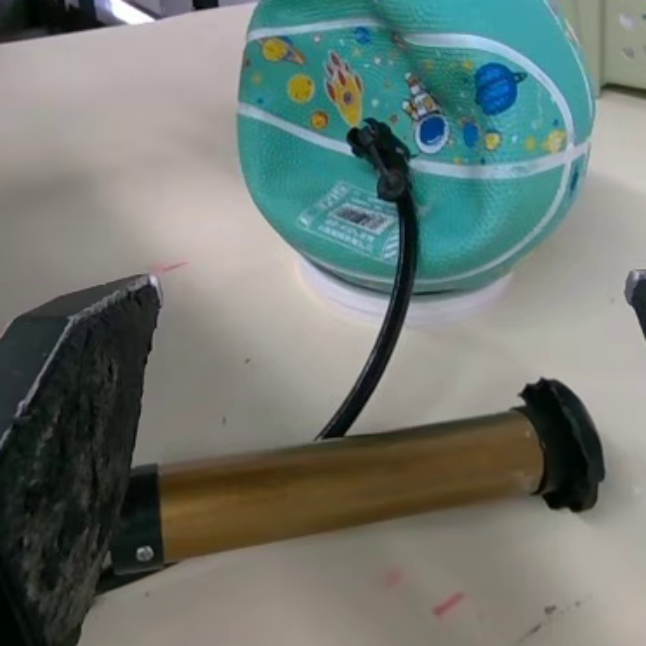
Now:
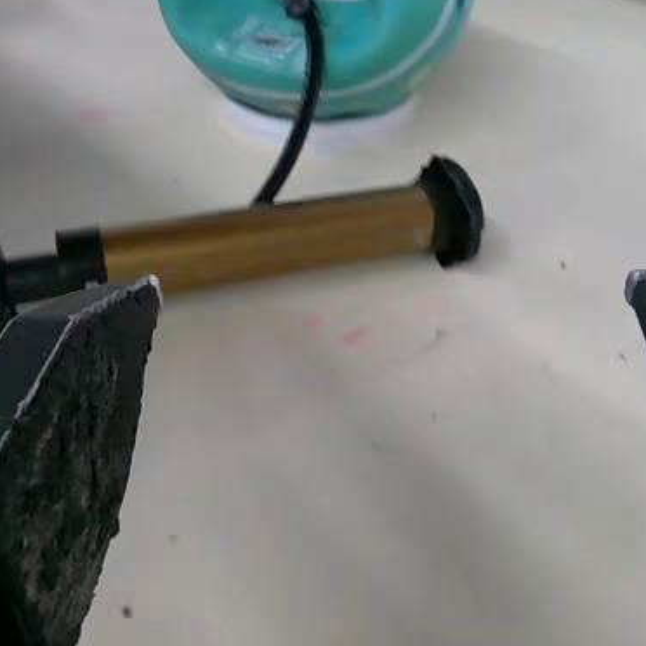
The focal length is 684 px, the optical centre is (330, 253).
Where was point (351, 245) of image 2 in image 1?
[445, 489]
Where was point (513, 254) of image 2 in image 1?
[634, 498]
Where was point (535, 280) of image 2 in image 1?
out of view
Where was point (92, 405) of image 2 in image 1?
on the gripper
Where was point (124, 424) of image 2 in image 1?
on the gripper
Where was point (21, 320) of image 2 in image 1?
on the gripper
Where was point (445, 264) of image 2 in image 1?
[555, 508]
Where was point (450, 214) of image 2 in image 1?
[563, 456]
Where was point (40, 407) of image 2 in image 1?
on the gripper
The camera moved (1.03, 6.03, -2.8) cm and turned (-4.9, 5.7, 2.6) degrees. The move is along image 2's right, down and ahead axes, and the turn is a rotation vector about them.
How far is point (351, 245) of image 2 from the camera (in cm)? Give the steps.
Same point in image 1: (445, 489)
Lens distortion: small
Without the rotation = (445, 489) rotated by (4.9, -5.7, -2.6) degrees = (383, 419)
Parallax in y = 419 − 245 = 174 px
Pixels from centre = 419 − 253 = 166 px
Depth = (focal length × move down − pixels from centre × move ahead) / parallax = (684 × 6.03 − 166 × (-2.8)) / 174 = (4124.52 − (-464.8)) / 174 = 4589.32 / 174 = 26.4 cm
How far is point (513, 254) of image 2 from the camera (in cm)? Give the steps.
Same point in image 1: (634, 498)
Lens distortion: small
Without the rotation = (634, 498) rotated by (4.9, -5.7, -2.6) degrees = (558, 414)
Parallax in y = 414 − 254 = 160 px
Pixels from centre = 414 − 253 = 161 px
Depth = (focal length × move down − pixels from centre × move ahead) / parallax = (684 × 6.03 − 161 × (-2.8)) / 160 = (4124.52 − (-450.8)) / 160 = 4575.32 / 160 = 28.6 cm
